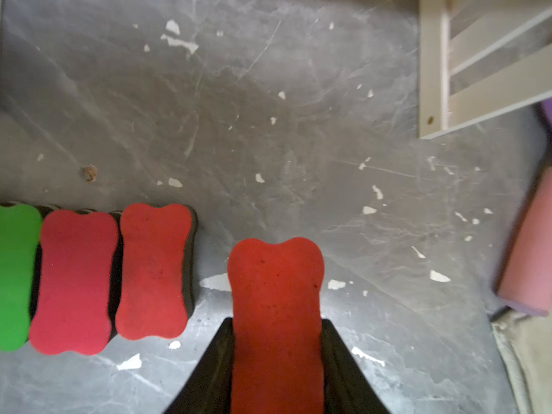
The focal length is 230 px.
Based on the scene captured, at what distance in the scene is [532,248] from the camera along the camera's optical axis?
16.7 cm

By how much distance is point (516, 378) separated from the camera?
0.176 meters

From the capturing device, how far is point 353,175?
6.53 inches

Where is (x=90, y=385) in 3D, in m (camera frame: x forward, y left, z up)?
(0.143, 0.115, -0.103)

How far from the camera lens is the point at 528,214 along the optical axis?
17.7 cm

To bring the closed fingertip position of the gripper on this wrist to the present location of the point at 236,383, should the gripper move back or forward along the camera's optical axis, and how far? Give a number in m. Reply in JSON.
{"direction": "back", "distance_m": 0.020}

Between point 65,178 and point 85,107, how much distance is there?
1.74 inches

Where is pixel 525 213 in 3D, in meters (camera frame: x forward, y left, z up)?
(0.184, -0.196, -0.005)

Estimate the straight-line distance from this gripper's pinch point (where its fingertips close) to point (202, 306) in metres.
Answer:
0.073

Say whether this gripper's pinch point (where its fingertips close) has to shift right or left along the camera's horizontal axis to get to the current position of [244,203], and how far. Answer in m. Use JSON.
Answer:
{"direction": "left", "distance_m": 0.020}

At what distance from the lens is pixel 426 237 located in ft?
0.568

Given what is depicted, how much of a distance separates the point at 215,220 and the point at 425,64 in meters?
0.183

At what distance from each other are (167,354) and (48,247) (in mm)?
90

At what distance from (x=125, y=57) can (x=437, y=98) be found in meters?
0.209

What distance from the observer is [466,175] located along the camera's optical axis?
17.8cm

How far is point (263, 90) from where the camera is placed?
6.20 inches

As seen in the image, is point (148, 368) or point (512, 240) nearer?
point (148, 368)

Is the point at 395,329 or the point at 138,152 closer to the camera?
the point at 138,152

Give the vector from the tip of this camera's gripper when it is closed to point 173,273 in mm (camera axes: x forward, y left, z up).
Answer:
(33, 57, 13)

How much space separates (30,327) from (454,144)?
29.2cm

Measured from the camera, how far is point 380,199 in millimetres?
169

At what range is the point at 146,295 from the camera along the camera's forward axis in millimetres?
128

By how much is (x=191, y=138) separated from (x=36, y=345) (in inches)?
5.34

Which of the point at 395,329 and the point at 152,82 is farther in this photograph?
the point at 395,329

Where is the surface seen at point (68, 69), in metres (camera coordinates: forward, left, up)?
(0.141, 0.131, 0.081)
